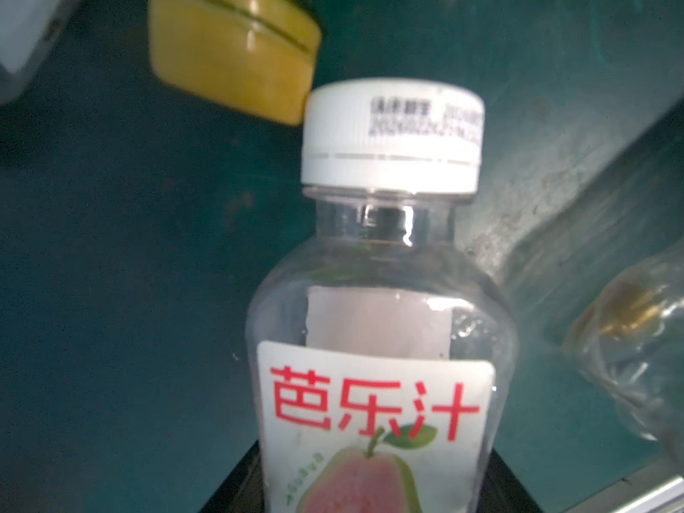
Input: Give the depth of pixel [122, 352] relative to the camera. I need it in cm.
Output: 12
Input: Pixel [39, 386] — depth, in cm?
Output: 13
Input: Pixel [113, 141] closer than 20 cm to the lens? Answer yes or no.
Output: yes
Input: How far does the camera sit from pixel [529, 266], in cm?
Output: 10
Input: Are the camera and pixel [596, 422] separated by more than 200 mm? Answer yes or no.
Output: no
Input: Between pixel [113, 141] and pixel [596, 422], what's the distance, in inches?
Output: 8
